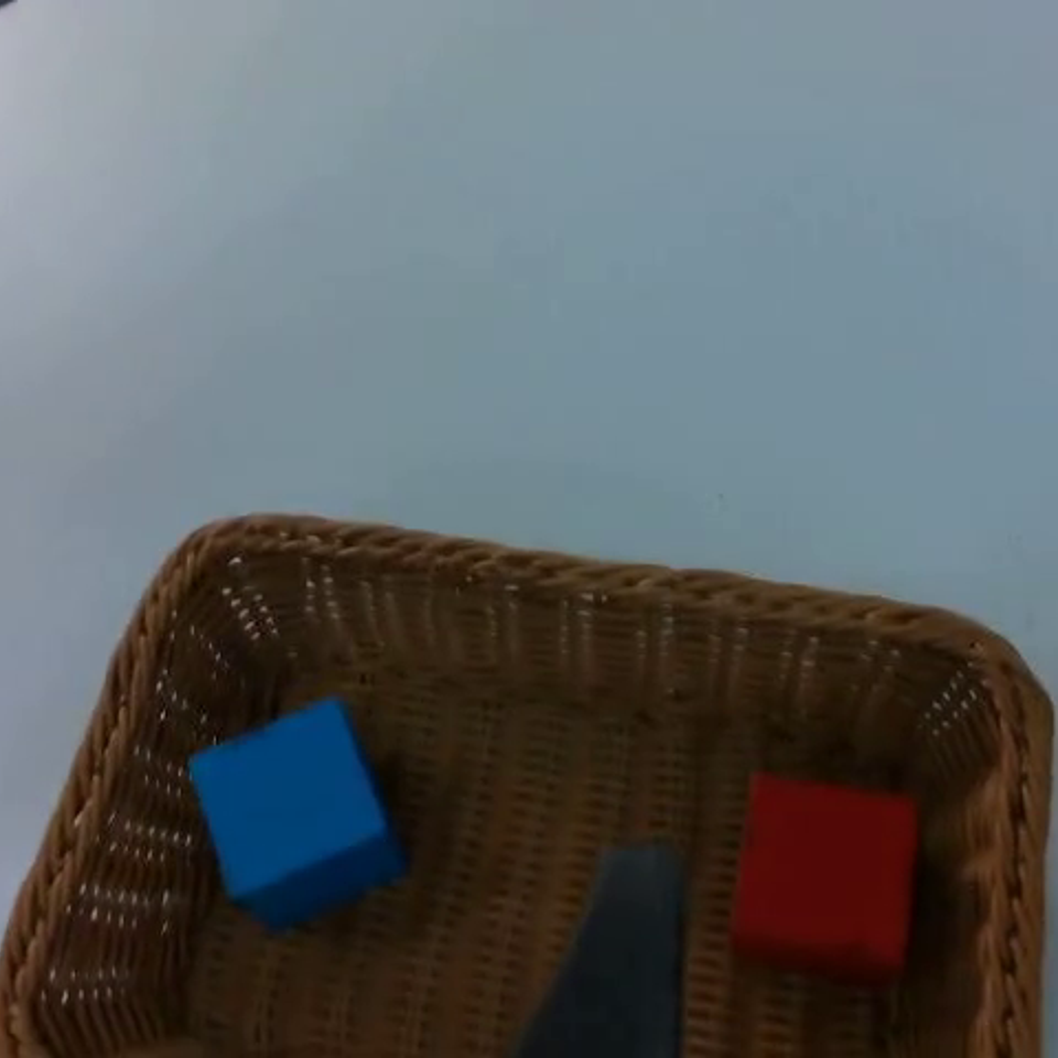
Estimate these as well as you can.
If the blue cube at <298, 825> started tipping sideways toward the red cube at <827, 854>, which side of the blue cube at <298, 825>, right or left as the camera sees it, would need a brace?
=> right
An arrow drawn on the photo from the red cube at <827, 854> to the blue cube at <298, 825> points which way horizontally, left or right?
=> left
